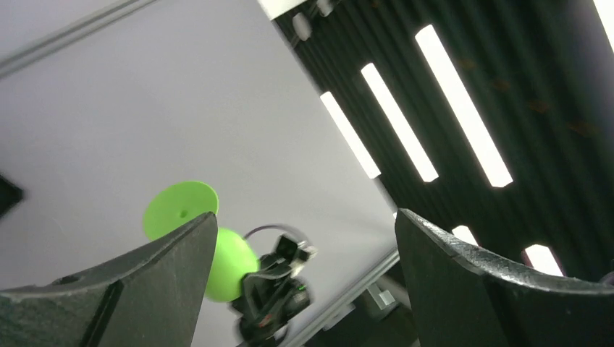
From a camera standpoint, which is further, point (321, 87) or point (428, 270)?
point (321, 87)

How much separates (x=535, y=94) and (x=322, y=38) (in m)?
1.833

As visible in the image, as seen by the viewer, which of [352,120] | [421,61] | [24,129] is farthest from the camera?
[352,120]

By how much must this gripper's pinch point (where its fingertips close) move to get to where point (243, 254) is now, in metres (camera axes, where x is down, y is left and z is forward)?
(0.087, 0.088, 0.263)

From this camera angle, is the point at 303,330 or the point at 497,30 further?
the point at 497,30

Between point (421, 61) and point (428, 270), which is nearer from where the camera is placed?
point (428, 270)

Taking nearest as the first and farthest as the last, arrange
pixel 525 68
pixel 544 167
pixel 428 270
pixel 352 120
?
pixel 428 270
pixel 525 68
pixel 544 167
pixel 352 120

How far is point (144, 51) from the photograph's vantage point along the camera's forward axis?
0.815 metres

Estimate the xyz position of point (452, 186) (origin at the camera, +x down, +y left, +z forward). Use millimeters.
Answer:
(94, -1133, 2522)

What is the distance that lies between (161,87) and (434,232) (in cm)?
88.3

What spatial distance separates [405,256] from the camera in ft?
0.425

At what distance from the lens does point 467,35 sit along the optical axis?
5.537 feet

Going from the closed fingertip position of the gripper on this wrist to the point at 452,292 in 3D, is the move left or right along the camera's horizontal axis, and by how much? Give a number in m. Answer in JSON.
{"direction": "right", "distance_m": 0.042}

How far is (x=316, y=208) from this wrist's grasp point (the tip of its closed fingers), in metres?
0.816

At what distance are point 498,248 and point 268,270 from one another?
257.3 cm

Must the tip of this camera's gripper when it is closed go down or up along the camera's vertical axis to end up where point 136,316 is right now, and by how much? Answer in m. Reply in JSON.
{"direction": "down", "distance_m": 0.017}

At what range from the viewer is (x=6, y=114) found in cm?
73.2

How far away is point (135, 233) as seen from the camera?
814mm

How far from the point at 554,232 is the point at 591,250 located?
0.187 metres

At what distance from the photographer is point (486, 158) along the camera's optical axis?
6.552ft

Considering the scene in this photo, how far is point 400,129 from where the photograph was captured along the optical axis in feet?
8.329

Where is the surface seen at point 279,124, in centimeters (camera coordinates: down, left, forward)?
(-14.7, 9.5, 92.5)

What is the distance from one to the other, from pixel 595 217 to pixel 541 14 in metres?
1.084

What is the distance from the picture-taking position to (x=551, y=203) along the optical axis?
1856mm

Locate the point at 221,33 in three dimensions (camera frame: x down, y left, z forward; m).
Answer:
(-0.396, 0.253, 0.873)

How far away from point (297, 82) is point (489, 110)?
1.384 metres

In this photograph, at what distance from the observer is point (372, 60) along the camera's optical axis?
7.930 ft
